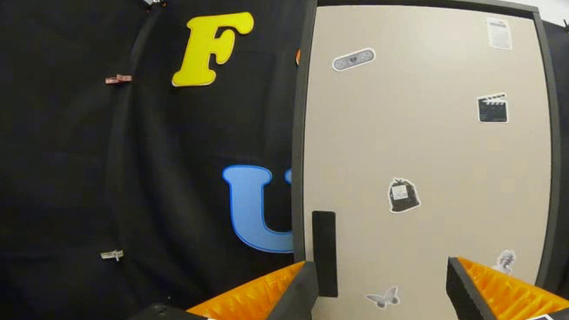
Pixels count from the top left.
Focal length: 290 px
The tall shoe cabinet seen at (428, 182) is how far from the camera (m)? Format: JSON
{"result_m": 0.318}
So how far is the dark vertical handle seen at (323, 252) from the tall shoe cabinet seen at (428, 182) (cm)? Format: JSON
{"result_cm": 17.3}
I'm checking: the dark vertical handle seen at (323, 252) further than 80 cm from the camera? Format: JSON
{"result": false}
